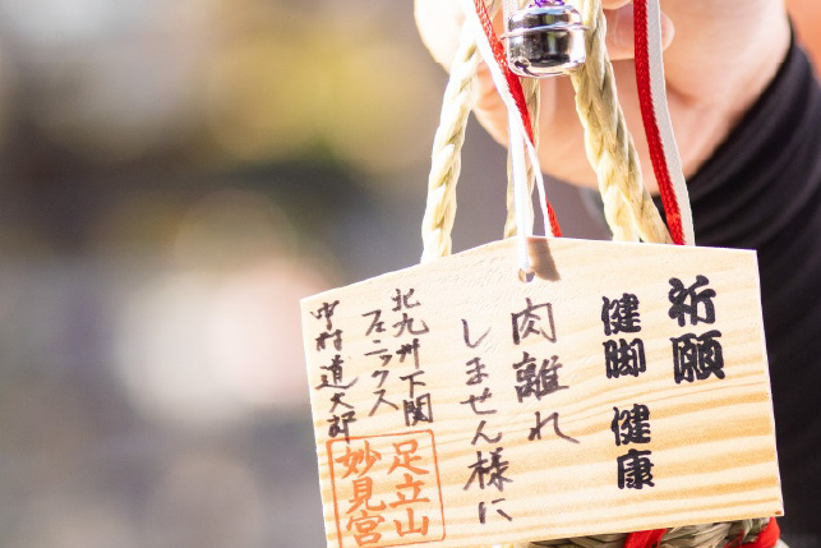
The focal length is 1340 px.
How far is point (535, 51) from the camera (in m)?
0.26
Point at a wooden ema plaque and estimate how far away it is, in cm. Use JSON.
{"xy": [539, 395], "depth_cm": 26.4}
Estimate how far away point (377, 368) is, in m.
0.27
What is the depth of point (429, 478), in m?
0.27
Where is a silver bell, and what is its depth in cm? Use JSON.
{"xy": [545, 41], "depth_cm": 25.8}
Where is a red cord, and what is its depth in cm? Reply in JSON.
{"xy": [498, 51], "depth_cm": 26.9}
